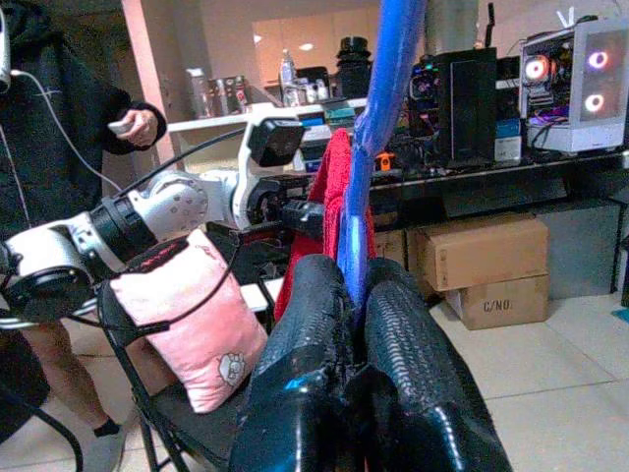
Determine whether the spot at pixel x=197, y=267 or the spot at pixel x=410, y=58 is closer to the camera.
The spot at pixel x=410, y=58

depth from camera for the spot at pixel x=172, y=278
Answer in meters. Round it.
Around 0.89 m

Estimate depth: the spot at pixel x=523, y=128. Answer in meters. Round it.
Around 1.55 m

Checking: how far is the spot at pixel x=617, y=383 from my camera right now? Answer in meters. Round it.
Around 1.17 m

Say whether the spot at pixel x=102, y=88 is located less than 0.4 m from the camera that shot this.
Nope

